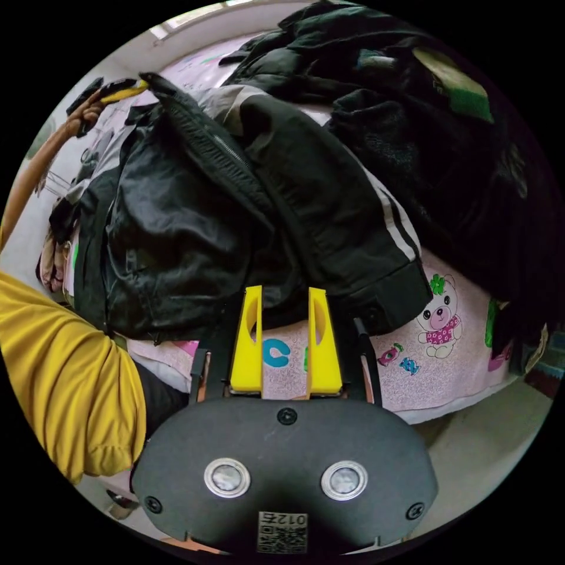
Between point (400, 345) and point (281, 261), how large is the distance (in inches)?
8.88

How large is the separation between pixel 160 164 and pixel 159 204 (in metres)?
0.105

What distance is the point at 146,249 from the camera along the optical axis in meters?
0.238

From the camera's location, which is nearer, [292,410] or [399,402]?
[292,410]

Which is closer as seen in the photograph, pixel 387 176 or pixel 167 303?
pixel 387 176

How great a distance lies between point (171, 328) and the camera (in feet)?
0.826

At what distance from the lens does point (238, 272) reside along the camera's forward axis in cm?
24.4

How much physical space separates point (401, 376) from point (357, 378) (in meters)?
0.246

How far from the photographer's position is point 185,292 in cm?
24.6

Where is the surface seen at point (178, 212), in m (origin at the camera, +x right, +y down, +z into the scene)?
(-0.175, -0.125, 0.226)

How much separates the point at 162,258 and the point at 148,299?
8.6 centimetres

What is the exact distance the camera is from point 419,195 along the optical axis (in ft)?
0.500

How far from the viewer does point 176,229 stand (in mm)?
220

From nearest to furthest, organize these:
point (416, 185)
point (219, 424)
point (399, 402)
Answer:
point (219, 424) → point (416, 185) → point (399, 402)

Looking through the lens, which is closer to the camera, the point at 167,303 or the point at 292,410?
the point at 292,410

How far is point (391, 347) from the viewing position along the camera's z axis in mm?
213

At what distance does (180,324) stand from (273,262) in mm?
192

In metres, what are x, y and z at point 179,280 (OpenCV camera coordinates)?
(-0.173, -0.013, 0.242)

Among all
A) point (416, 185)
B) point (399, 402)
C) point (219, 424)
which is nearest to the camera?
point (219, 424)

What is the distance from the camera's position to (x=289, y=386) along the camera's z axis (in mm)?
232

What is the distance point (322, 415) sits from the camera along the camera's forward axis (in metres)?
0.043

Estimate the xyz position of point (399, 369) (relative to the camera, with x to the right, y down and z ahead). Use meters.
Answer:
(0.190, 0.133, 0.210)

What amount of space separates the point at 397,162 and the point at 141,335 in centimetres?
52.2
